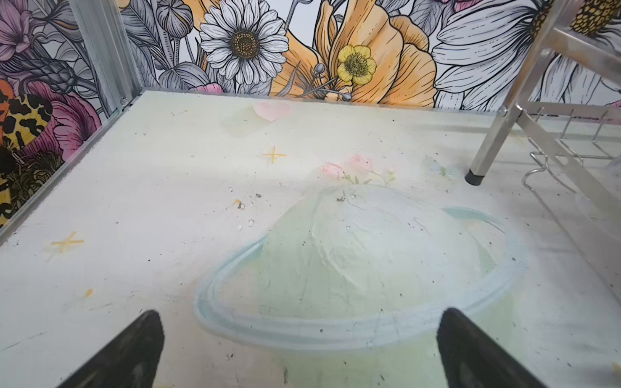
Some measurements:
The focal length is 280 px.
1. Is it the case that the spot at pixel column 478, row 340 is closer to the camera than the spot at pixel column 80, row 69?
yes
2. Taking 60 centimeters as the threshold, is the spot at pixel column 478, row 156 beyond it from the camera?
no
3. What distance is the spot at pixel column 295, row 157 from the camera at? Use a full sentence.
The camera depth at the spot at pixel column 295, row 157 is 32.3 centimeters.
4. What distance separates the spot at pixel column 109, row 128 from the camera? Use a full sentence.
From where the picture was taken, the spot at pixel column 109, row 128 is about 33.0 centimeters away.
